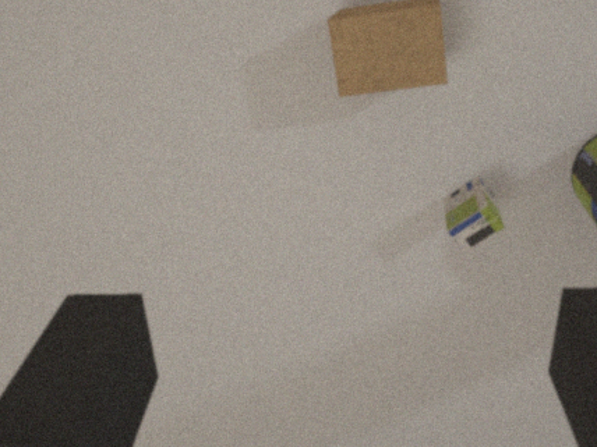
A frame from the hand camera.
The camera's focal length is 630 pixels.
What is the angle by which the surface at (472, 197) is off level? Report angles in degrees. about 90 degrees
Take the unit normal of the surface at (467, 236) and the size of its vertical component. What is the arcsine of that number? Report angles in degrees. about 90 degrees
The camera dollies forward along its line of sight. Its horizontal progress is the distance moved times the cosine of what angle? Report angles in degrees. about 64 degrees
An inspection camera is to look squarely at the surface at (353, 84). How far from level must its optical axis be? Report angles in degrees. about 90 degrees
